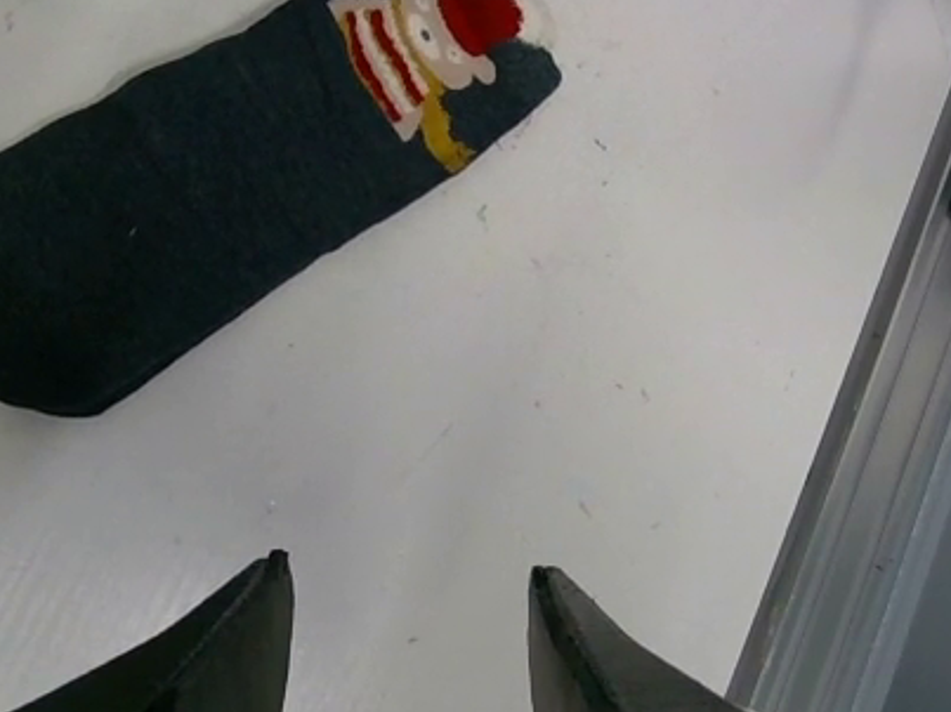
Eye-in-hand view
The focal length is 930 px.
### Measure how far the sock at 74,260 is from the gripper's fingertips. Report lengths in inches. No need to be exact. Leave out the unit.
8

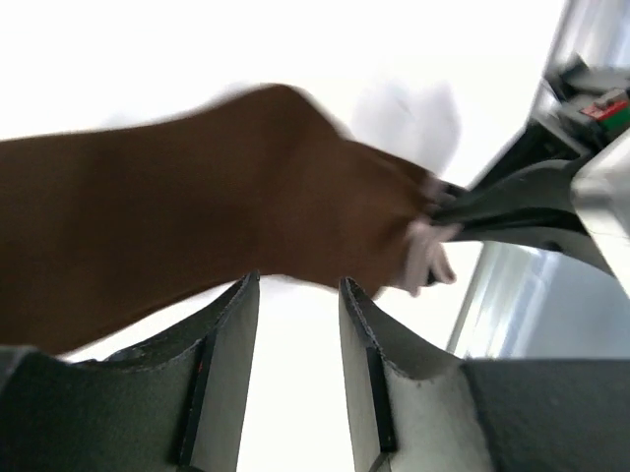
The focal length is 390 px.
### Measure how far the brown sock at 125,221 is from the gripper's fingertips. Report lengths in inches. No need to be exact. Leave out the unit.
3

